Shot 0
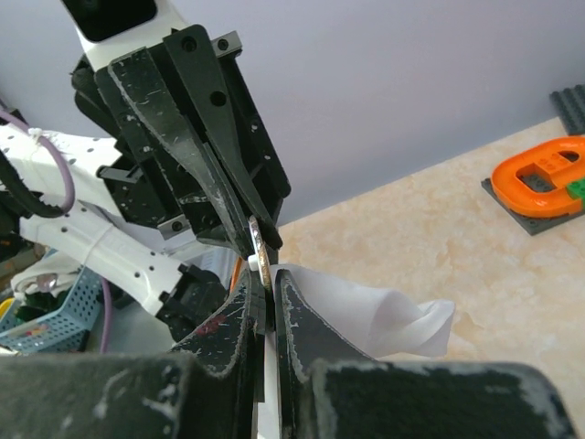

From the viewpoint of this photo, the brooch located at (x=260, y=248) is 14 cm away.
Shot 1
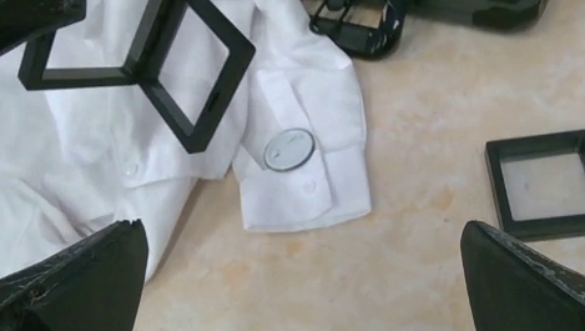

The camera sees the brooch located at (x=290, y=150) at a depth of 43 cm.
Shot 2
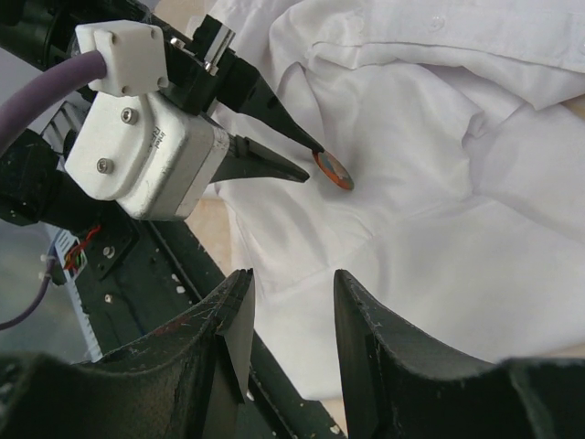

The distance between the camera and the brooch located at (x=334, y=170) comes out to 29 cm.
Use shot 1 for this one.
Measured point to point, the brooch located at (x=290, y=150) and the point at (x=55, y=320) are 34 cm apart.
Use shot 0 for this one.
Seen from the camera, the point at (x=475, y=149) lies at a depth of 68 cm.
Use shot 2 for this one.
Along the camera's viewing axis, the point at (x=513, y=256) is 24 cm out.
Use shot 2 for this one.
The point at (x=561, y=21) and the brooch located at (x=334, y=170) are 16 cm apart.
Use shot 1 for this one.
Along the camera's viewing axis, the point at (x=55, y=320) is 10 cm out.
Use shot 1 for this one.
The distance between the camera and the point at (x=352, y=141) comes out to 42 cm.
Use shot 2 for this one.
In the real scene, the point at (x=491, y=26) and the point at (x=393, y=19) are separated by 7 cm, point to point.
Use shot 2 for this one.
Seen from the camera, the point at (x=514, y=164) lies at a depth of 25 cm.
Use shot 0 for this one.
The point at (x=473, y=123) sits 72 cm from the camera.
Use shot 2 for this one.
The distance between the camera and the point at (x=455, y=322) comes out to 24 cm.
